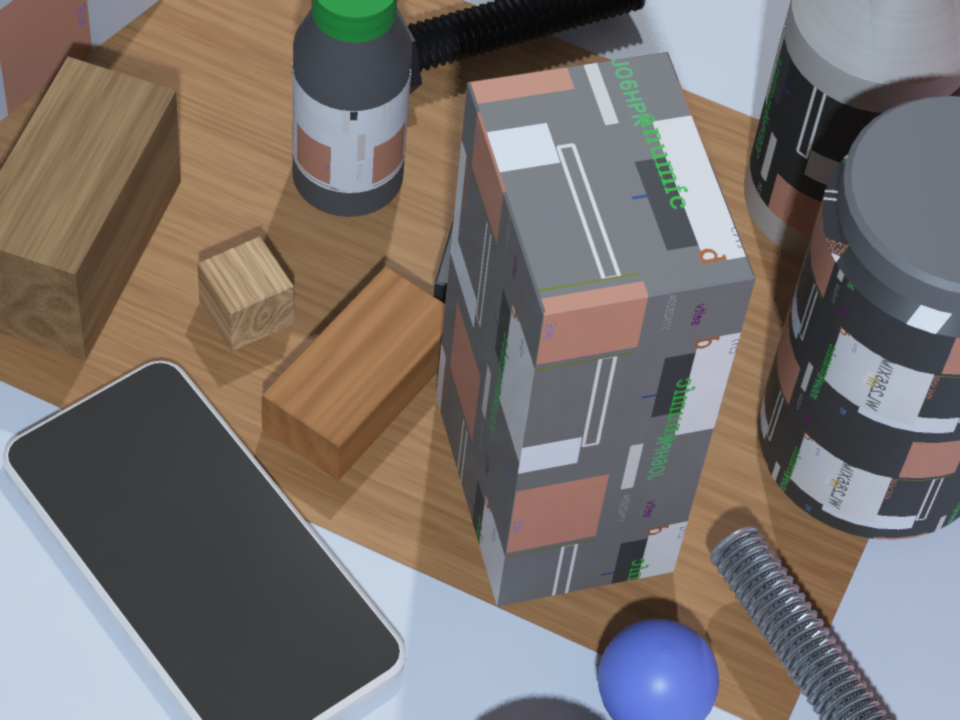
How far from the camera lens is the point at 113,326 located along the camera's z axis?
2.875 feet

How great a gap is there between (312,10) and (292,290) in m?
0.100

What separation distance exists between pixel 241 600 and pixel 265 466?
0.059 metres

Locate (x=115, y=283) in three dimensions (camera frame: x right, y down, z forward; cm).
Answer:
(-13.2, -2.8, 87.3)

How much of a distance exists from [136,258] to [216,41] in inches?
4.45

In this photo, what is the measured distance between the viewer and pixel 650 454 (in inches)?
29.94

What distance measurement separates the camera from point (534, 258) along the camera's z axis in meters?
0.687

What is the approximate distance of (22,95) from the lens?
0.926 metres

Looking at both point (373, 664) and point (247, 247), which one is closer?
point (373, 664)

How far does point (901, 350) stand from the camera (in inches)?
29.53

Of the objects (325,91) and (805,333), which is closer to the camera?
(805,333)

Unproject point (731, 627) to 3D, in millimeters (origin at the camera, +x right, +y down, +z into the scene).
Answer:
(86, 92, 825)

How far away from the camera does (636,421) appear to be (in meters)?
0.741

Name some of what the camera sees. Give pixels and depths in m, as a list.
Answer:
- bottle [350,105]: 0.857 m
- ball [658,673]: 0.771 m

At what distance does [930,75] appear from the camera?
2.715 feet

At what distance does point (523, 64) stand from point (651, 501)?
9.49 inches

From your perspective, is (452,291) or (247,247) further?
(247,247)

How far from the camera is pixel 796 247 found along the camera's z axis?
911 mm
